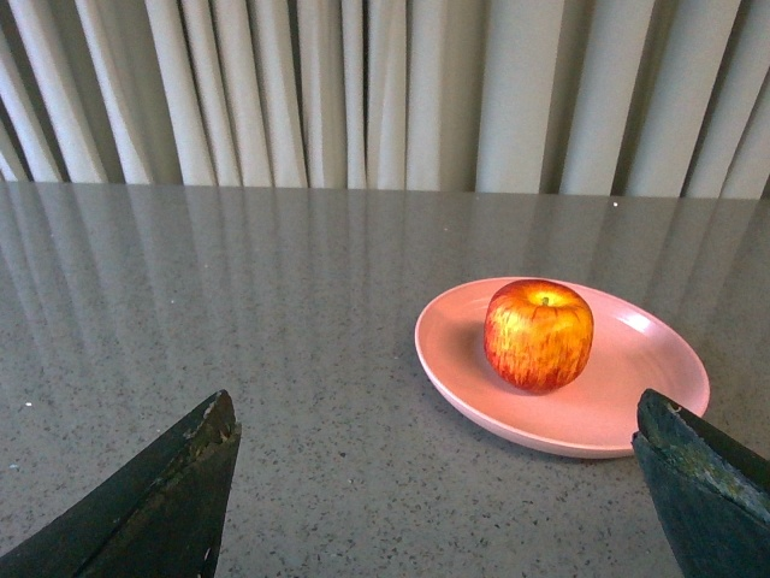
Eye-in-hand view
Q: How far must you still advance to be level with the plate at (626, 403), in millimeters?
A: 163 mm
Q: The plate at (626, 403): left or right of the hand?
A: right
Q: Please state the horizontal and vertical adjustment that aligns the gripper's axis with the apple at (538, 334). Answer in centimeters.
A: right 8.4 cm / down 9.6 cm
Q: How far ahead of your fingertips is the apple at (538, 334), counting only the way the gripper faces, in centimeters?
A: 16.3 cm
